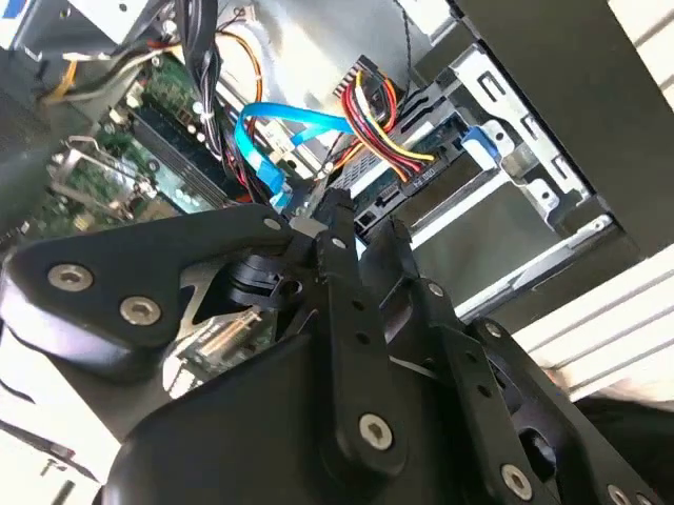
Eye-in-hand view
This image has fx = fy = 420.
What's the distance from my viewpoint to the surface at (260, 342) (inches)? Leave out the unit. 17.4
What's the distance to the surface at (62, 372) from the camera position (inches)? Leave out the unit. 2.5
I want to know how far the surface at (376, 182) is from the camera. Answer in inches. Leave out the unit. 8.3
For my depth test, please say which of the surface at (169, 163) and the surface at (502, 282) is the farther object. surface at (169, 163)
The surface at (260, 342) to the surface at (169, 163), how far (inches)? Leave out the unit. 8.1
